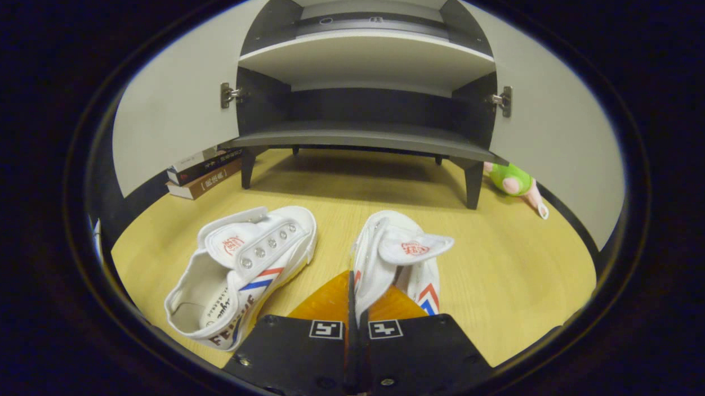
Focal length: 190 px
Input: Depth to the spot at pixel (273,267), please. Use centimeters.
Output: 12.4 centimeters.
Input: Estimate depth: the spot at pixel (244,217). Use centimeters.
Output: 14.5 centimeters or so.
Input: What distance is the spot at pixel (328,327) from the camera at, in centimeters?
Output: About 6.1 centimeters.
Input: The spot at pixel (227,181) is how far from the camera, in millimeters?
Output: 365 millimeters from the camera.
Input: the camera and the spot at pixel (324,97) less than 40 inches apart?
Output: Yes
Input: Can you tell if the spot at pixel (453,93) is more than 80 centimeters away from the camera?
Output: No
